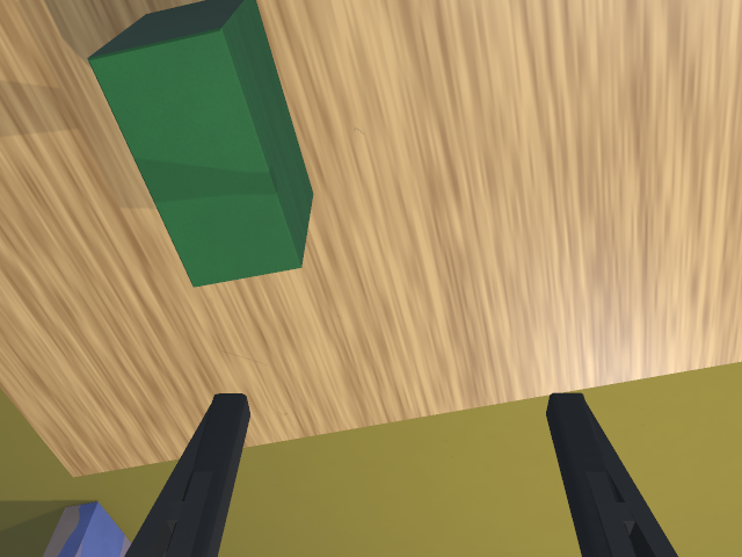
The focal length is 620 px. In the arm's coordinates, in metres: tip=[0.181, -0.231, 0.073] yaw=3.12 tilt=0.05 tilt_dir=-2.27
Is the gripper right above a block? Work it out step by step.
Block: pixel (211, 137)
Going straight down, the gripper lands at: (383, 131)
Error right in the image ≈ -0.053 m
Error up in the image ≈ 0.022 m
Image right, in the arm's axes = (cos(yaw), sin(yaw)) = (cos(3.12), sin(3.12)) = (-1.000, 0.022)
Image up, in the arm's axes = (-sin(yaw), cos(yaw)) = (-0.022, -1.000)
Move = error right * image right + error up * image up = -0.053 * (-1.000, 0.022) + 0.022 * (-0.022, -1.000) = (0.053, -0.023) m
Goal = tip + move = (0.181, -0.231) + (0.053, -0.023) = (0.234, -0.254) m
Length of the move = sqrt(0.053^2 + (-0.023)^2) = 0.058 m
Lined up (within 0.02 m)? 0.058 >= 0.02, so no
